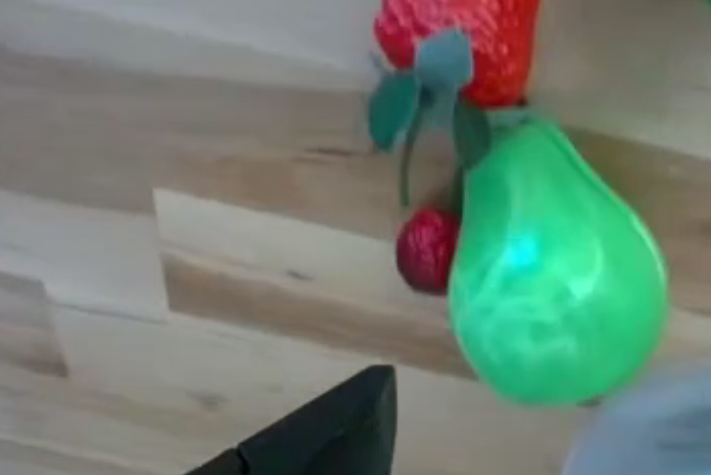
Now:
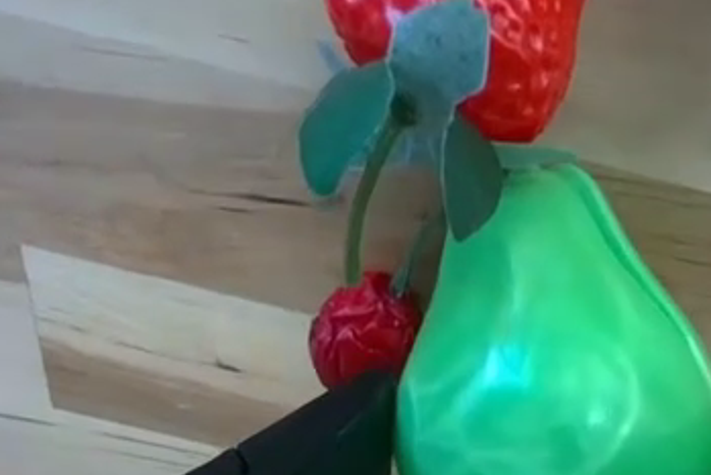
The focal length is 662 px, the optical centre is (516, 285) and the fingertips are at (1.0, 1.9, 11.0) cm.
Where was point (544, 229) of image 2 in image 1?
[529, 161]
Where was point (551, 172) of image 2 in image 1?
[527, 124]
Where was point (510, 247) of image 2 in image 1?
[507, 174]
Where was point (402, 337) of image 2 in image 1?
[449, 241]
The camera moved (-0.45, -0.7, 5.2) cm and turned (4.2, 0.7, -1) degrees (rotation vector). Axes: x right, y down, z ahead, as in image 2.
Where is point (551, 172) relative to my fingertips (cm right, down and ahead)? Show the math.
Same point in image 1: (527, 124)
Lens distortion: small
Corrected for the turn = (527, 124) rotated by (-4.2, -0.7, 1) degrees = (521, 175)
Disparity in x = 521 − 551 = -30 px
Pixels from centre = 521 − 516 = 5 px
Depth = (focal length × move right − pixels from centre × move ahead) ÷ disparity = (662 × (-0.45) − 5 × 5.2) ÷ (-30) = (-297.9 − 26) ÷ (-30) = -323.9 ÷ (-30) = 10.8 cm
Right of the camera = (x − centre x) × depth ÷ focal length = (551 − 516) × 10.8 ÷ 662 = 0.6 cm
Down from the camera = (y − centre y) × depth ÷ focal length = (172 − 285) × 10.8 ÷ 662 = -1.8 cm
From the fingertips = (right, down, depth) − fingertips = (0.6, -1.8, 10.8) − (1.0, 1.9, 11.0) = (-0.4, -3.7, -0.2) cm
If I closed now, would that point be between the fingertips? no
